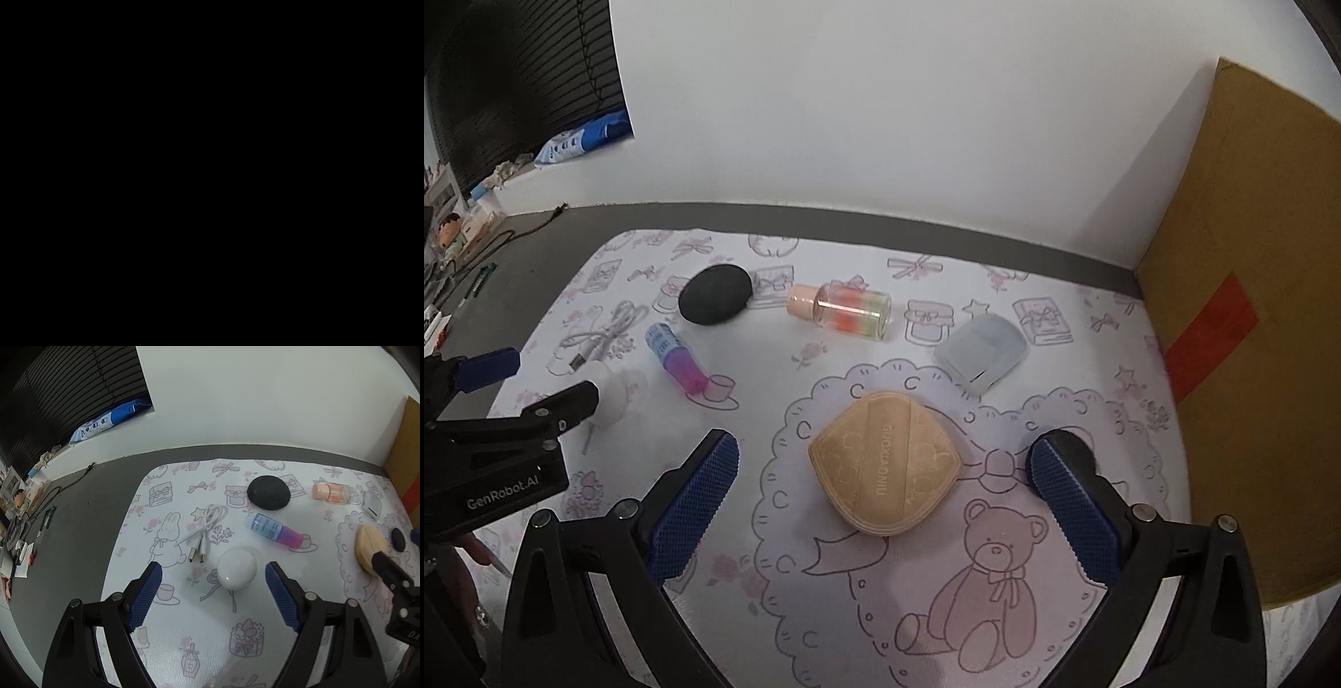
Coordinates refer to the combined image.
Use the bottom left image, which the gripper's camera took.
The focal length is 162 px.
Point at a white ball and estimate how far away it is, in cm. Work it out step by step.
Location: (237, 569)
Endpoints: (232, 590), (241, 548)
Apparent span = sqrt((241 - 232)^2 + (590 - 548)^2) = 43 px
Physical span: about 3.6 cm
Depth = focal length * physical span / apparent span = 162 * 3.6 / 43 = 13.6 cm
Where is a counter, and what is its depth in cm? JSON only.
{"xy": [262, 648], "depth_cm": 10.5}
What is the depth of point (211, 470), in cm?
23.2
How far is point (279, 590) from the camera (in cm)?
8.8
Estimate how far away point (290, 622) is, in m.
0.066
